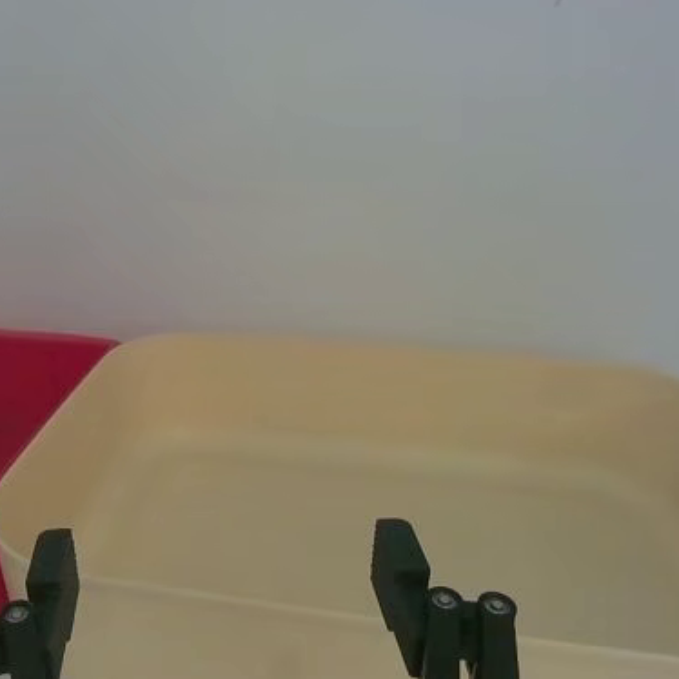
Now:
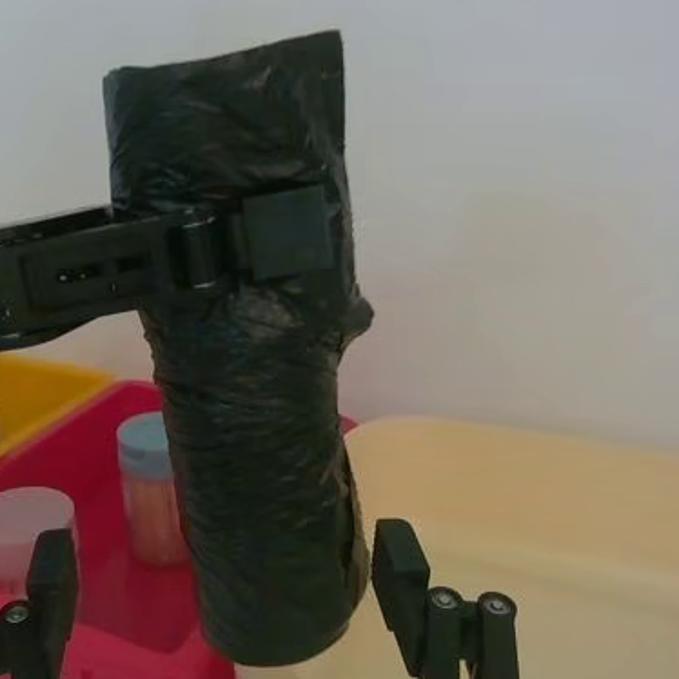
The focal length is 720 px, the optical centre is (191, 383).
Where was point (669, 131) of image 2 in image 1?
[361, 66]
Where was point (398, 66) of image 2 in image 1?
[133, 2]
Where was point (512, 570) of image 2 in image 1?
[266, 459]
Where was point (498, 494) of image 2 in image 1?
[251, 395]
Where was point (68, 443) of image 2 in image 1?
out of view
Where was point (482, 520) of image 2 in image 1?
[239, 420]
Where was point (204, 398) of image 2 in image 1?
moved
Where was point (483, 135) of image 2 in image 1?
[213, 69]
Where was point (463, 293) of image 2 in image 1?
[210, 217]
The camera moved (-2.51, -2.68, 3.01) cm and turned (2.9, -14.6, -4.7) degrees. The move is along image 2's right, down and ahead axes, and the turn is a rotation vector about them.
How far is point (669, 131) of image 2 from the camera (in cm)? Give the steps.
In image 1: (361, 66)
Lens distortion: too large to triangulate
Depth ≈ 37.2 cm
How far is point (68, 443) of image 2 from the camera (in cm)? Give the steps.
In image 1: out of view, so can't triangulate
Depth ≈ 46.5 cm
